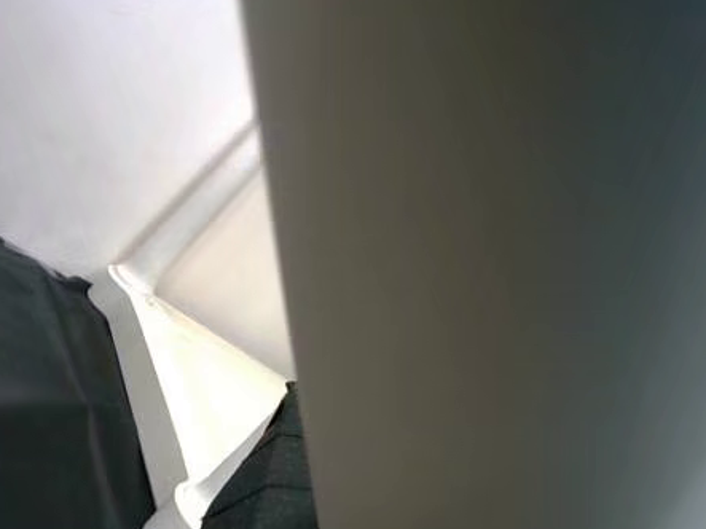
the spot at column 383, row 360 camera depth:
2 inches
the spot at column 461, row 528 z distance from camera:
2 inches
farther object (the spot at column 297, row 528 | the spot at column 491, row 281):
The spot at column 297, row 528
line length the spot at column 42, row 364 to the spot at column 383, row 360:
19 inches
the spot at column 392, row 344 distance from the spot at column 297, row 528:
1 inch
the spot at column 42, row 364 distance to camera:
19 inches
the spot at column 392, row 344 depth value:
2 inches
